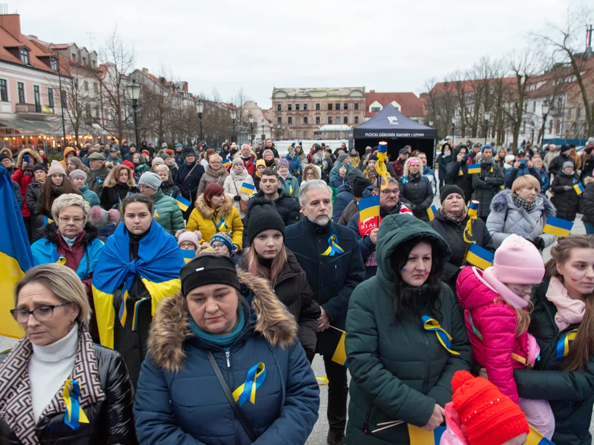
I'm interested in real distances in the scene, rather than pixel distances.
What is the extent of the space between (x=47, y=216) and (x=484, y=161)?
856 cm

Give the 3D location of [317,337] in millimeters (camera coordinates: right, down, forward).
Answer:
(166, 930, 3425)

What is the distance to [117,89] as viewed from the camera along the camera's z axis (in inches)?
891

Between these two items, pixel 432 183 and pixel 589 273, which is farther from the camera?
pixel 432 183

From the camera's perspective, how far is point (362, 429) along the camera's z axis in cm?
233

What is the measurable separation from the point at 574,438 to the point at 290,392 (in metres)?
1.65

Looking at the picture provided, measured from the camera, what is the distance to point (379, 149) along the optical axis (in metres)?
4.09

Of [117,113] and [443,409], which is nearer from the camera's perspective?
[443,409]

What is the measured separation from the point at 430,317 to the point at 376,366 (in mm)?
382

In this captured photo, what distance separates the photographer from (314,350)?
293 cm

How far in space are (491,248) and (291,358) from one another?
9.28 ft

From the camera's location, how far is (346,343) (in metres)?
2.30

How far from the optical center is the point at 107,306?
309 centimetres

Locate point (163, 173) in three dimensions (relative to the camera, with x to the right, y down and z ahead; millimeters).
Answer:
(-2168, -797, 6909)

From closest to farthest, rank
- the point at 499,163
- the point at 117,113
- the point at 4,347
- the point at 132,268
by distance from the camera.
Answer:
the point at 132,268, the point at 4,347, the point at 499,163, the point at 117,113

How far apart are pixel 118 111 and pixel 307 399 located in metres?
23.3

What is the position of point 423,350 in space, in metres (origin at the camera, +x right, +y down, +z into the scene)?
(0.64, 0.66, 2.17)

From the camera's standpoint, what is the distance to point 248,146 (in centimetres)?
1113

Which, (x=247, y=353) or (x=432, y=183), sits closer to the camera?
(x=247, y=353)

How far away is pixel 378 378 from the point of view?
6.97 feet

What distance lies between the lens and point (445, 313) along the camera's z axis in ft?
7.36

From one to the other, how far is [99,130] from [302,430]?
42900mm

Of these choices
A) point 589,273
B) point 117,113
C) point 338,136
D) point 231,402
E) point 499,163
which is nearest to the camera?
point 231,402
